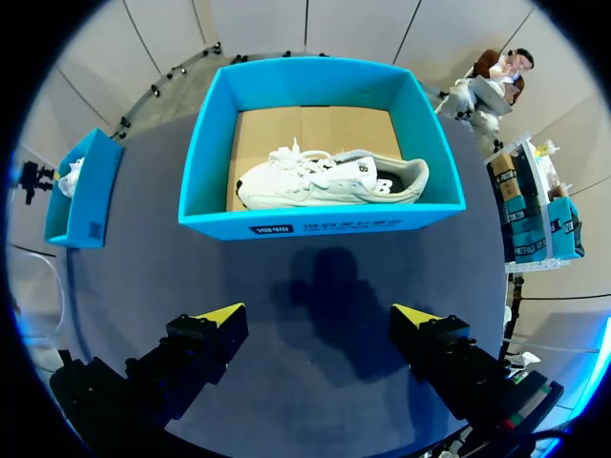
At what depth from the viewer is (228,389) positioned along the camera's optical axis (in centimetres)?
27.9

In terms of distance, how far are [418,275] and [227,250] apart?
355 mm

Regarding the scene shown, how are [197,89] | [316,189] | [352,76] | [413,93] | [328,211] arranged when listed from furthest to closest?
[197,89] → [352,76] → [413,93] → [316,189] → [328,211]

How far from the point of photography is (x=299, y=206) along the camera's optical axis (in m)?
0.272

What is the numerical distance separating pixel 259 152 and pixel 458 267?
0.478m

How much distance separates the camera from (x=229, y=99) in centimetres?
30.6

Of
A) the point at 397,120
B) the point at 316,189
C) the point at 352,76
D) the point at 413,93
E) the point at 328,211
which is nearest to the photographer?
the point at 328,211

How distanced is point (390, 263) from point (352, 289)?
0.276ft

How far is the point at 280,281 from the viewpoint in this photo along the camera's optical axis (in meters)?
0.327

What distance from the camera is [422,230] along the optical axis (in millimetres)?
361

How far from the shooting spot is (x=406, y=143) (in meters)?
0.358

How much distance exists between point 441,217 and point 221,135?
39.2 cm

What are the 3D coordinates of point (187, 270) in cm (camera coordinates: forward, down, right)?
(31.6, 6.7, -24.7)

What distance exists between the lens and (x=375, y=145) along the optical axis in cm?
38.1

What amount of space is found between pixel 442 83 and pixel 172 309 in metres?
2.507

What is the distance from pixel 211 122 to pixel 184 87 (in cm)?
211.4

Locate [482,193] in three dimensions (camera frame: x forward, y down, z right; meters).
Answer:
(0.397, -0.110, 0.434)

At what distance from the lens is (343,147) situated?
37.4cm

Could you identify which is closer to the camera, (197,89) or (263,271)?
(263,271)

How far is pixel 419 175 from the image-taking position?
24.8 centimetres

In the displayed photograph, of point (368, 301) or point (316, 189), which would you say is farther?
point (368, 301)

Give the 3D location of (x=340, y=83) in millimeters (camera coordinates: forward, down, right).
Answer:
(321, -305, 43)

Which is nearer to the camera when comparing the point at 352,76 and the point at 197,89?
the point at 352,76
